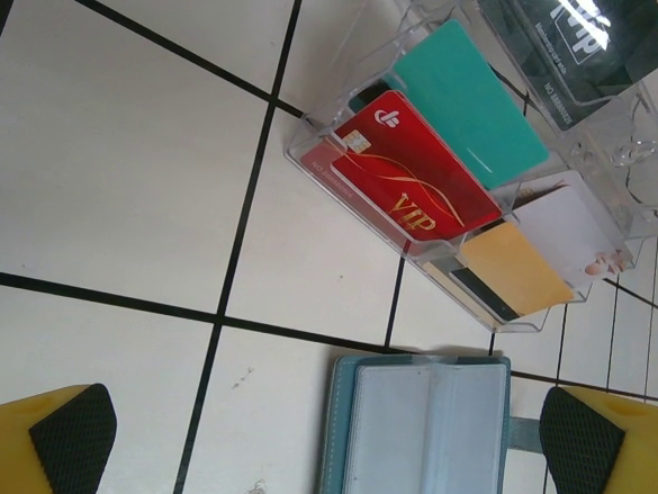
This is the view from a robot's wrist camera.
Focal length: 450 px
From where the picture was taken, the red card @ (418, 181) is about 20.9 cm away.
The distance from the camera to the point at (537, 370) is 34.0 cm.
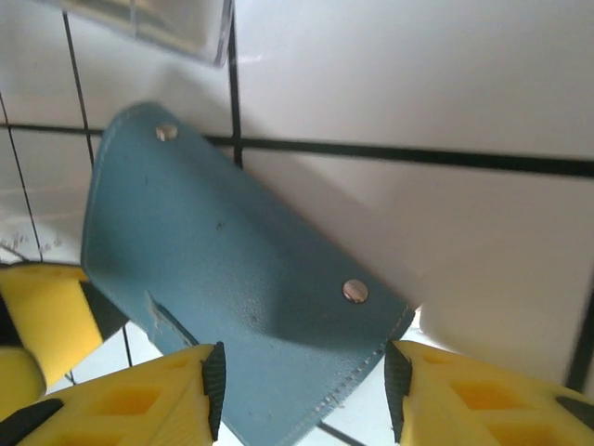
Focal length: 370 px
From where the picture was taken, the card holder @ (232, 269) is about 10.2 cm away.
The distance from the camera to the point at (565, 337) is 8.0 cm.
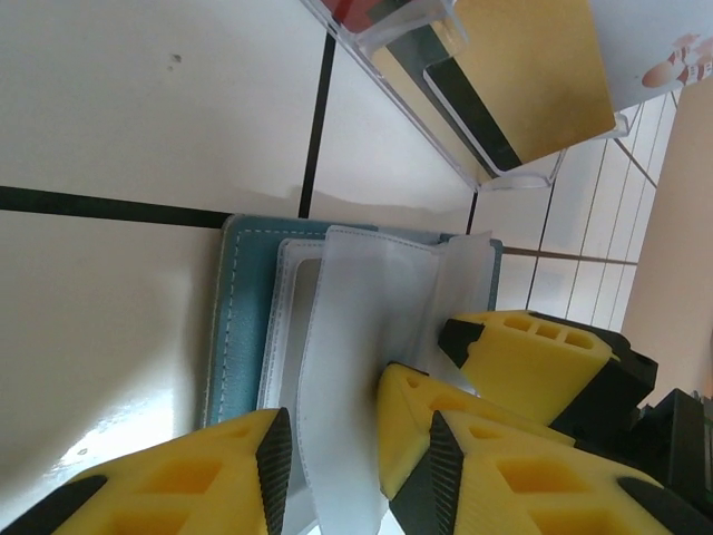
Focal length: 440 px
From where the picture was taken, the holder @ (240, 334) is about 10.5 cm away.
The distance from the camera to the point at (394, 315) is 14.6 cm.
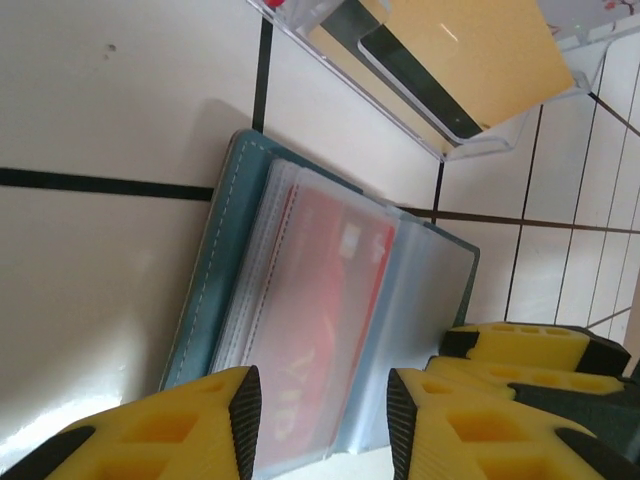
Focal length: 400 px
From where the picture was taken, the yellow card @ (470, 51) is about 12.6 cm away.
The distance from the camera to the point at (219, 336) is 10.9 cm.
